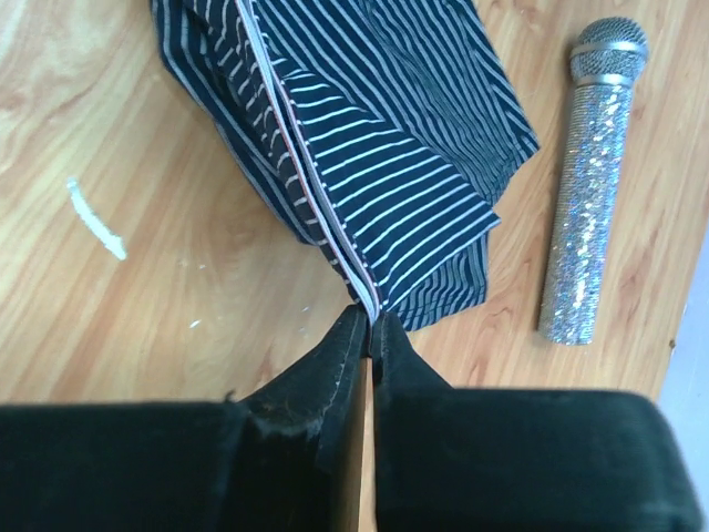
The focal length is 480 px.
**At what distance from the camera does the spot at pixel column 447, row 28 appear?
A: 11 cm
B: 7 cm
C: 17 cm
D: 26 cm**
D

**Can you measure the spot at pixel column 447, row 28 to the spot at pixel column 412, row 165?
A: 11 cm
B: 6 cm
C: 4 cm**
A

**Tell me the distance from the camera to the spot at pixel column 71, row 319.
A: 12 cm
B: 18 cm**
B

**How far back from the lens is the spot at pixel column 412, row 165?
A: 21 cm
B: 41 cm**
A

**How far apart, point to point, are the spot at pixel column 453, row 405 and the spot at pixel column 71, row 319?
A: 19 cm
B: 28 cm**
A

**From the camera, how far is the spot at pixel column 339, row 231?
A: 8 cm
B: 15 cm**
B

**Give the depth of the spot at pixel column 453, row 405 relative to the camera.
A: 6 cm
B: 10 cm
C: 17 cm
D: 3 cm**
D

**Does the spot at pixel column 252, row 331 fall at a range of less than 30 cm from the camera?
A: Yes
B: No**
A

